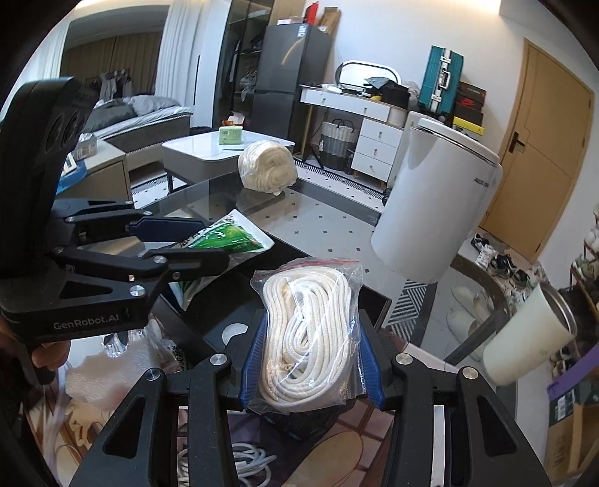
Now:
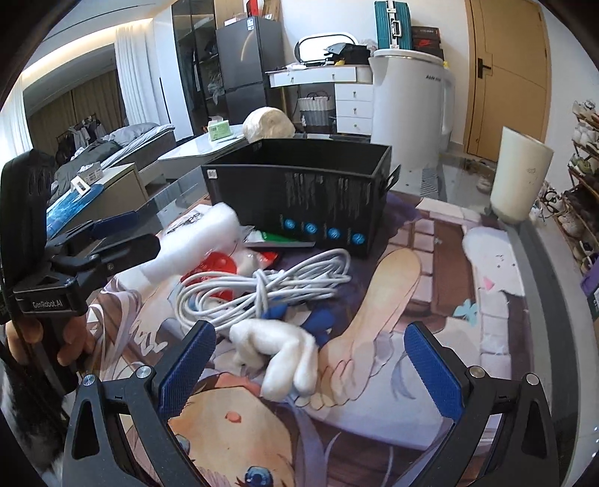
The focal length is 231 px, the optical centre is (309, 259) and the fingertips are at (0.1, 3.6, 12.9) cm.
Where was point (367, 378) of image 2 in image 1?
out of view
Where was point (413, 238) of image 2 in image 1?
[368, 419]
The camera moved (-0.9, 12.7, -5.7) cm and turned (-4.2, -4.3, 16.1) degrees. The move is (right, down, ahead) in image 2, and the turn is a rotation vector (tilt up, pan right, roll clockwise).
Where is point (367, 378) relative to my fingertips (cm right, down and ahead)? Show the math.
In image 1: out of view, so can't triangulate
Estimated depth ≈ 13.1 cm
Right of the camera ≈ 3.7 cm
Down from the camera ≈ 7.7 cm
Offset = (right, down, depth) - fingertips = (3.7, 7.7, 13.1) - (0.1, 3.6, 12.9) = (3.6, 4.1, 0.2) cm
If I closed now, would that point be between the fingertips? no
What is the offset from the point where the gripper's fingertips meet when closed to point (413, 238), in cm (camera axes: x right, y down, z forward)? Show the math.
In image 1: (368, 419)
Lens distortion: too large to triangulate
Estimated depth ≈ 22.5 cm
Right of the camera ≈ 11.0 cm
Down from the camera ≈ -2.3 cm
Offset = (right, down, depth) - fingertips = (11.0, -2.3, 22.5) - (0.1, 3.6, 12.9) = (10.9, -5.9, 9.6) cm
If I closed now, would that point be between the fingertips? no
